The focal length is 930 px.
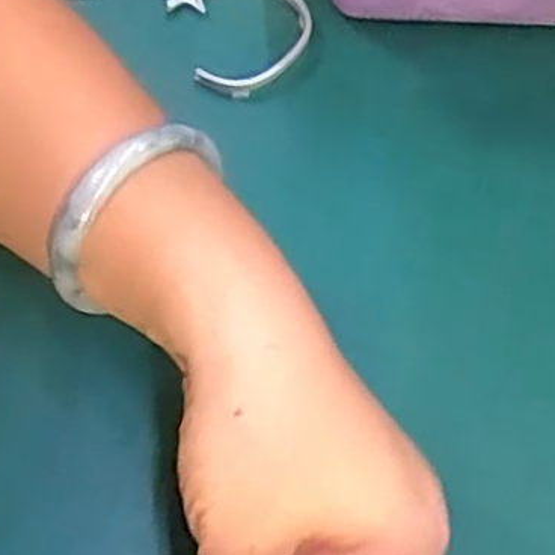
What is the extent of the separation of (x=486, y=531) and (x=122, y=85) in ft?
0.659

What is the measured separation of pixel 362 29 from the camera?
419 mm

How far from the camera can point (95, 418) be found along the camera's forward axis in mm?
333

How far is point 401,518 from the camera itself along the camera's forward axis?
0.251 m

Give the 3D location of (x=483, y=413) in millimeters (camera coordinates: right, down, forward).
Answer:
(75, 49, 354)

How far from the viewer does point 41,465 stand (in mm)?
331

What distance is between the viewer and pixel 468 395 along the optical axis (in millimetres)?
355

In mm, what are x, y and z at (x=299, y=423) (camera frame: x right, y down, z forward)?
(5, 37, 250)

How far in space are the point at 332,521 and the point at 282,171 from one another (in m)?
0.173

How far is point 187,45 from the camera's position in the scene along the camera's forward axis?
1.296 feet

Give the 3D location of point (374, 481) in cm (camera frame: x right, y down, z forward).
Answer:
(2.5, 5.2, 25.1)

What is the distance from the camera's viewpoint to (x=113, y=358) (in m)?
0.332

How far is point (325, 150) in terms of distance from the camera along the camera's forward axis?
390 mm

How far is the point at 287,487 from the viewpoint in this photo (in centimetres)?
24.6
